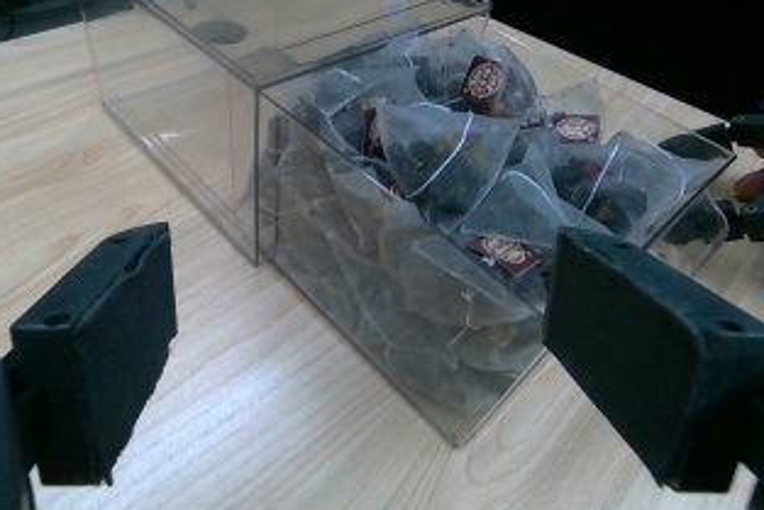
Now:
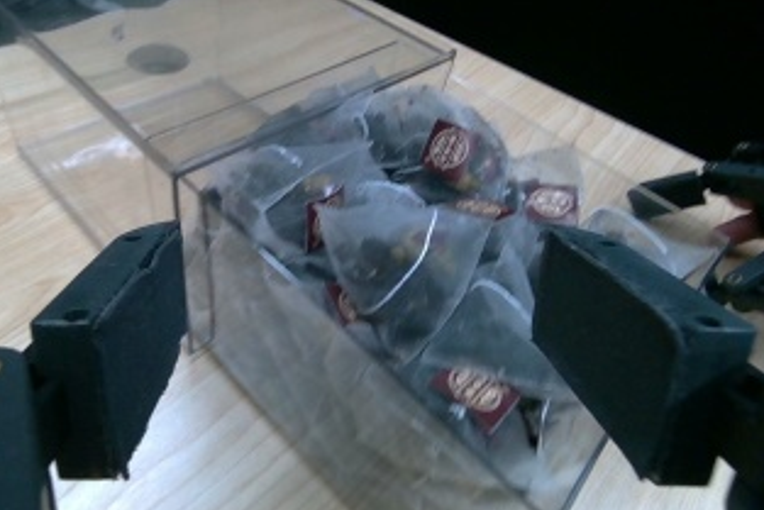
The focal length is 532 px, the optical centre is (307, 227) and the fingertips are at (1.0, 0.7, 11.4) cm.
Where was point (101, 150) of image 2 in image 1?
[176, 105]
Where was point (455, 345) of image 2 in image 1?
[487, 220]
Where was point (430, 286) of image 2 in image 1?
[467, 176]
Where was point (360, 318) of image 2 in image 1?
[407, 199]
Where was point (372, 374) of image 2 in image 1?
[419, 239]
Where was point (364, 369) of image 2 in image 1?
[413, 236]
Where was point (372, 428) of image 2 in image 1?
[416, 290]
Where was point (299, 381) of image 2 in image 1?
[354, 269]
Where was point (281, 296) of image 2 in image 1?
[344, 183]
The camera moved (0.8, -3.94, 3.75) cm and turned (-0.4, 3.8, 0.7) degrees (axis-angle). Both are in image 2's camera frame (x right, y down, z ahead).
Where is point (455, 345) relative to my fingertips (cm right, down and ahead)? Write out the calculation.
In image 1: (487, 220)
Lens distortion: small
With the camera's turn undone = (487, 220) rotated by (0.4, -3.8, -0.7) degrees = (448, 215)
Parallax in y = 215 - 345 = -130 px
Pixels from centre = 215 - 227 = -12 px
Depth = (focal length * move down - pixels from centre * move ahead) / parallax = (532 * (-3.94) - (-12) * 3.75) / (-130) = (-2096.08 - (-45)) / (-130) = -2051.08 / (-130) = 15.8 cm
Right of the camera = (x - centre x) * depth / focal length = (455 - 307) * 15.8 / 532 = 4.4 cm
Down from the camera = (y - centre y) * depth / focal length = (345 - 227) * 15.8 / 532 = 3.5 cm
From the fingertips = (right, down, depth) - fingertips = (4.4, 3.5, 15.8) - (1.0, 0.7, 11.4) = (3.4, 2.8, 4.4) cm
Between the fingers? no
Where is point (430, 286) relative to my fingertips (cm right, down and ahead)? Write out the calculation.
In image 1: (467, 176)
Lens distortion: small
With the camera's turn undone = (467, 176) rotated by (0.4, -3.8, -0.7) degrees = (429, 171)
Parallax in y = 171 - 286 = -115 px
Pixels from centre = 171 - 227 = -56 px
Depth = (focal length * move down - pixels from centre * move ahead) / parallax = (532 * (-3.94) - (-56) * 3.75) / (-115) = (-2096.08 - (-210)) / (-115) = -1886.08 / (-115) = 16.4 cm
Right of the camera = (x - centre x) * depth / focal length = (430 - 307) * 16.4 / 532 = 3.8 cm
Down from the camera = (y - centre y) * depth / focal length = (286 - 227) * 16.4 / 532 = 1.8 cm
From the fingertips = (right, down, depth) - fingertips = (3.8, 1.8, 16.4) - (1.0, 0.7, 11.4) = (2.8, 1.1, 5.0) cm
Between the fingers? no
